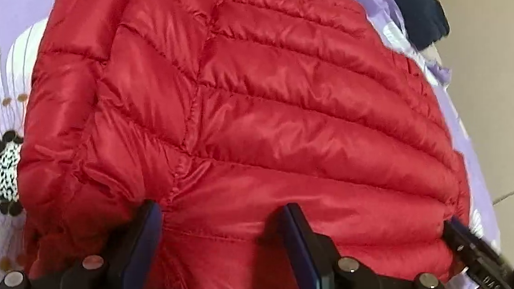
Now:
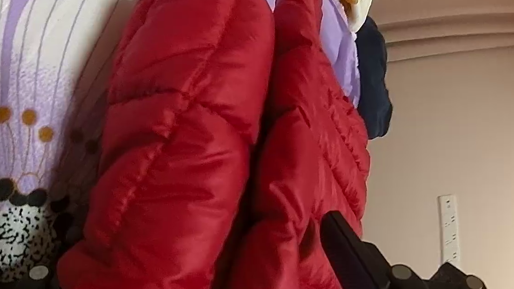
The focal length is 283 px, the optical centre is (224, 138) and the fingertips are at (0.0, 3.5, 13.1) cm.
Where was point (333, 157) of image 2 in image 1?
[268, 34]
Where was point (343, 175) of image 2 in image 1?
[300, 44]
